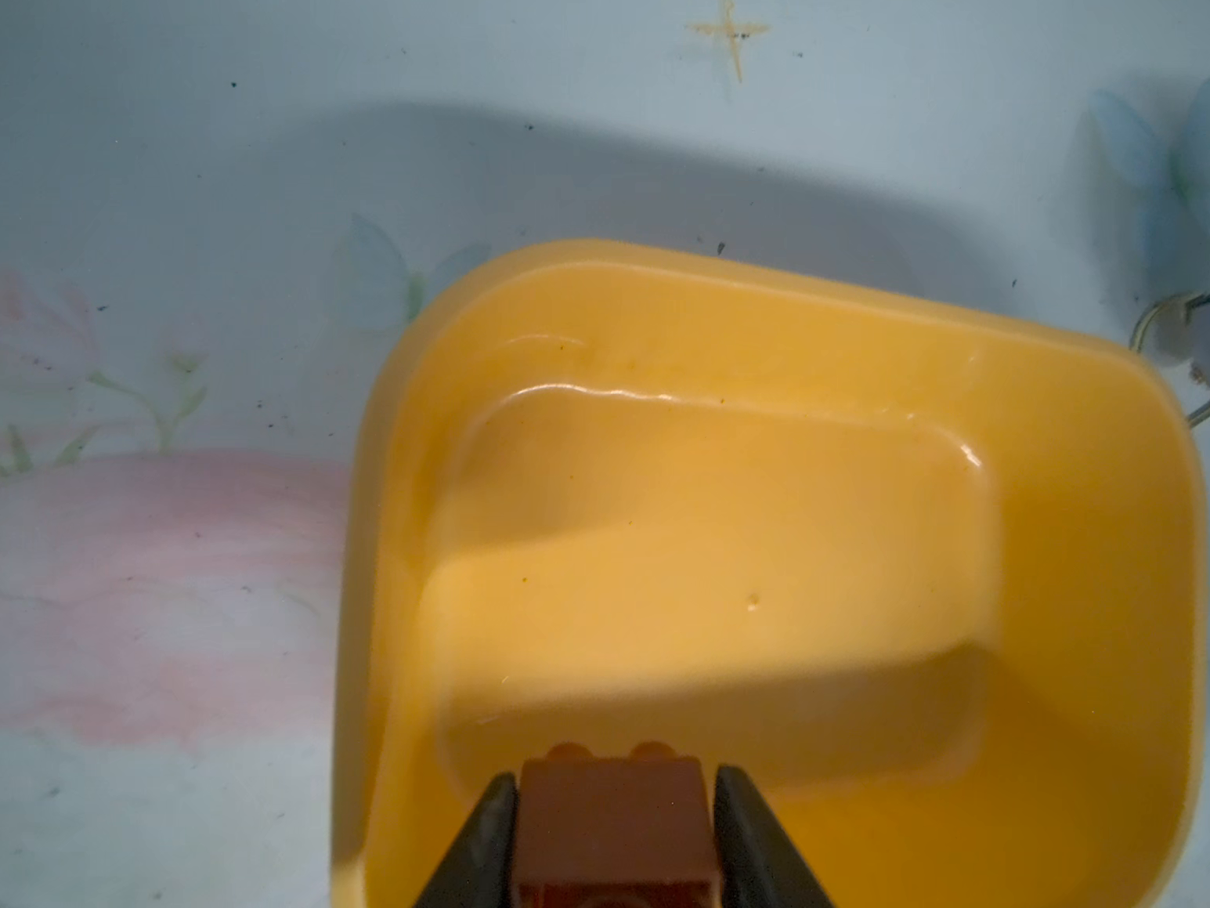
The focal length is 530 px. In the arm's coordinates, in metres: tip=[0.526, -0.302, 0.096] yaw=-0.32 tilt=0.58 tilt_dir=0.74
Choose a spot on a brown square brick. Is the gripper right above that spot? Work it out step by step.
Brown square brick: pixel (615, 837)
Going straight down, the gripper lands at: (619, 775)
Error right in the picture ≈ -0.005 m
Error up in the picture ≈ -0.001 m
Picture right, in the arm's axes = (cos(yaw), sin(yaw)) = (cos(-0.32), sin(-0.32)) = (0.949, -0.315)
Picture up, in the arm's axes = (-sin(yaw), cos(yaw)) = (0.315, 0.949)
Move = error right * picture right + error up * picture up = -0.005 * (0.949, -0.315) + (-0.001) * (0.315, 0.949) = (-0.005, 0.001) m
New position = tip + move = (0.526, -0.302) + (-0.005, 0.001) = (0.521, -0.301) m
Length of the move = sqrt((-0.005)^2 + 0.001^2) = 0.005 m
Lined up (within 0.02 m)? 0.005 < 0.02, so yes
